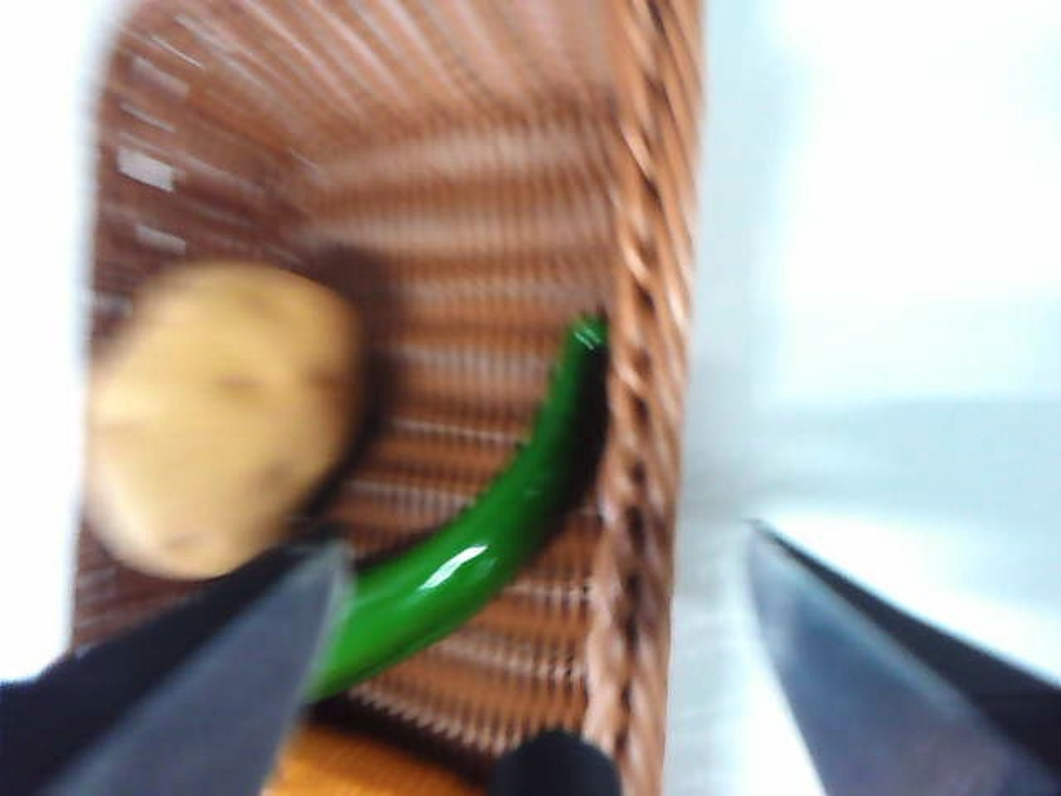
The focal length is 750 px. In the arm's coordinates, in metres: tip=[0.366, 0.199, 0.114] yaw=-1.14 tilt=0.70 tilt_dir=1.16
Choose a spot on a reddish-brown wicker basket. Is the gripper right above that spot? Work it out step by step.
Reddish-brown wicker basket: pixel (645, 330)
Going straight down, the gripper lands at: (549, 575)
Error right in the image ≈ 0.011 m
Error up in the image ≈ 0.043 m
Image right, in the arm's axes = (cos(yaw), sin(yaw)) = (cos(-1.14), sin(-1.14)) = (0.418, -0.909)
Image up, in the arm's axes = (-sin(yaw), cos(yaw)) = (0.909, 0.418)
Move = error right · image right + error up · image up = 0.011 · (0.418, -0.909) + 0.043 · (0.909, 0.418) = (0.044, 0.008) m
Target = tip + move = (0.366, 0.199) + (0.044, 0.008) = (0.410, 0.207) m
Length of the move = √(0.044² + 0.008²) = 0.045 m
Lined up (within 0.02 m)? 0.045 ≥ 0.02, so no
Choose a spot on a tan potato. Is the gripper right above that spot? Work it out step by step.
Tan potato: pixel (214, 415)
Going straight down, the gripper lands at: (549, 575)
Error right in the image ≈ -0.099 m
Error up in the image ≈ 0.031 m
Image right, in the arm's axes = (cos(yaw), sin(yaw)) = (cos(-1.14), sin(-1.14)) = (0.418, -0.909)
Image up, in the arm's axes = (-sin(yaw), cos(yaw)) = (0.909, 0.418)
Move = error right · image right + error up · image up = -0.099 · (0.418, -0.909) + 0.031 · (0.909, 0.418) = (-0.013, 0.103) m
Target = tip + move = (0.366, 0.199) + (-0.013, 0.103) = (0.353, 0.302) m
Length of the move = √((-0.013)² + 0.103²) = 0.104 m
Lined up (within 0.02 m)? 0.104 ≥ 0.02, so no
